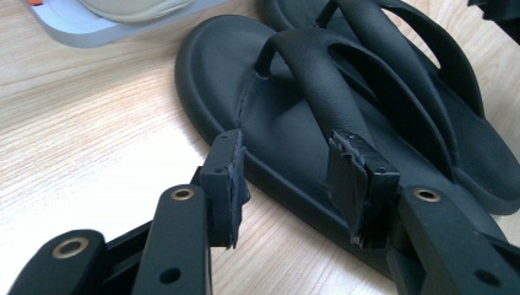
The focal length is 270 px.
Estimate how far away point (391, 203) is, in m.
0.077
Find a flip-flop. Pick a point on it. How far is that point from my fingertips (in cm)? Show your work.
Where the fingertips would meet: at (283, 152), depth ≈ 11.2 cm
Flip-flop: at (291, 102), depth ≈ 19.3 cm
Ahead = object depth − fingertip depth = 19.3 − 11.2 = 8.1 cm
Right of the fingertips ≈ 1.3 cm
Down from the fingertips ≈ -3.4 cm
Straight-line distance = √(ahead² + right² + down²) = √(8.1² + 1.3² + (-3.4)²) = 8.9 cm
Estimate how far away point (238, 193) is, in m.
0.089
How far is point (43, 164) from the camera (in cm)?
14.1
